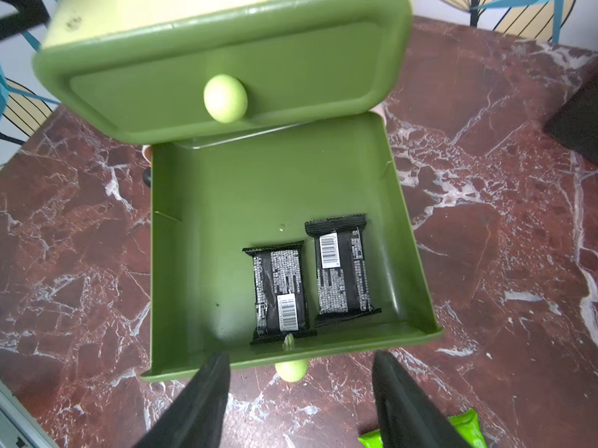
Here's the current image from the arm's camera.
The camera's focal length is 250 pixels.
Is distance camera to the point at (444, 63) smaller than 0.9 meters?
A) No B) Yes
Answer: B
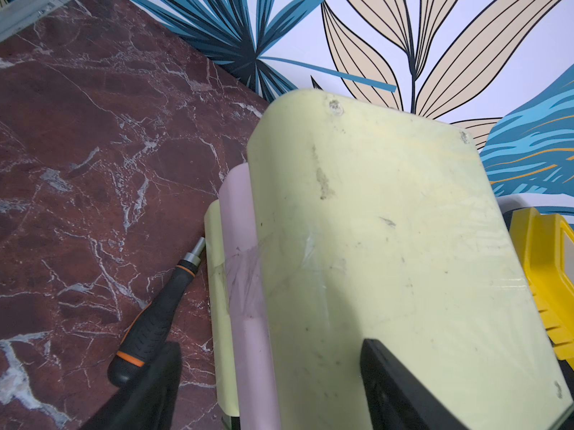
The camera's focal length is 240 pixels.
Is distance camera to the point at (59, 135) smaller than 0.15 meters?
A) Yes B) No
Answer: B
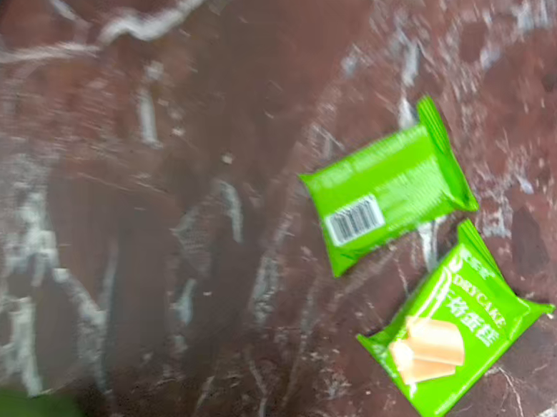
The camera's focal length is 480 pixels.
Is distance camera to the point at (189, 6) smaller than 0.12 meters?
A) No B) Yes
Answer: A
